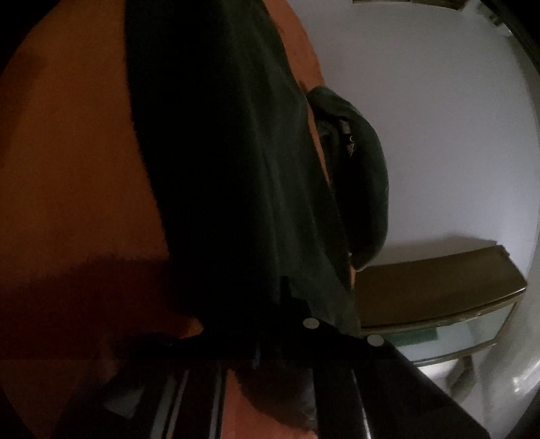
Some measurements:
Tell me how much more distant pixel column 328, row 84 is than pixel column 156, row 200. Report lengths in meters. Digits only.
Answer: 0.662
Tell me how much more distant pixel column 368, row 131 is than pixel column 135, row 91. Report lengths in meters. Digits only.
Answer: 0.270
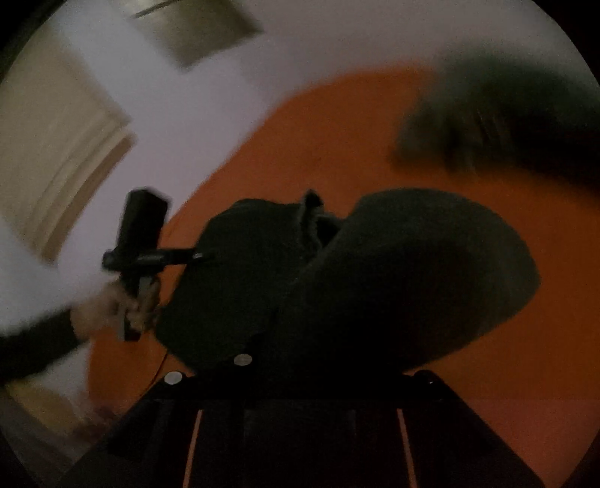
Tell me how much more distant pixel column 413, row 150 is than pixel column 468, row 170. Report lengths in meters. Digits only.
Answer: 0.059
